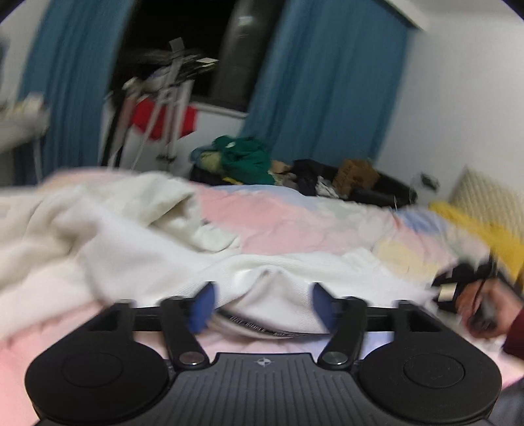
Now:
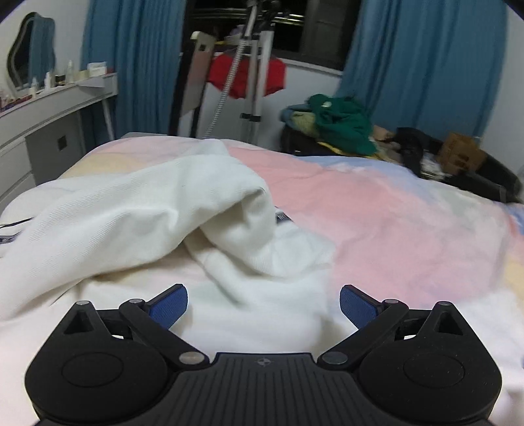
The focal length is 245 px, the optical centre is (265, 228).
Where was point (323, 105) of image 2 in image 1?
[227, 146]
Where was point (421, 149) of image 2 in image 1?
[315, 176]
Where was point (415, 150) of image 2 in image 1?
[309, 178]
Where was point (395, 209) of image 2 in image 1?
[284, 216]
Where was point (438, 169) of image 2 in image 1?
[332, 192]
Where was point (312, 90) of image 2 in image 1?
[219, 131]
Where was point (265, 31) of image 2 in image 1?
[187, 80]
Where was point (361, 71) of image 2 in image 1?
[262, 113]
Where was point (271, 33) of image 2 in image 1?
[191, 81]
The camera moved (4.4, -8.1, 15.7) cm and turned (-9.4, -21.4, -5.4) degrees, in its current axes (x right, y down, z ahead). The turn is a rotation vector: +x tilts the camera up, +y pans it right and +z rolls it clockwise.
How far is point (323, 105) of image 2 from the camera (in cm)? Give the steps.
Match in image 1: (227, 146)
Lens distortion: too large to triangulate
Estimated depth ≈ 117.2 cm
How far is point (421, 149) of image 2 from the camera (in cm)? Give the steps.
Match in image 1: (315, 176)
Lens distortion: too large to triangulate
Estimated depth ≈ 109.9 cm
